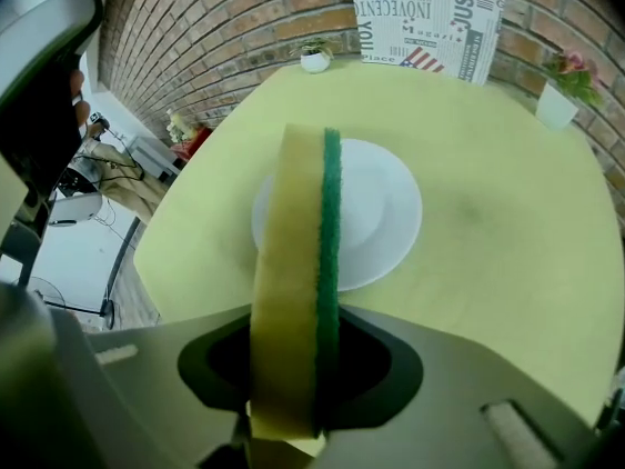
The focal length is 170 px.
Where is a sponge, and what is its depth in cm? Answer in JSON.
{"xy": [295, 305], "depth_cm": 7.8}
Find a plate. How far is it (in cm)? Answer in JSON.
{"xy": [382, 202], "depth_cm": 13.8}
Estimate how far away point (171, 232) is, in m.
0.214
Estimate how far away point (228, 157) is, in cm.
24.1
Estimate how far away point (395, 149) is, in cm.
16.1
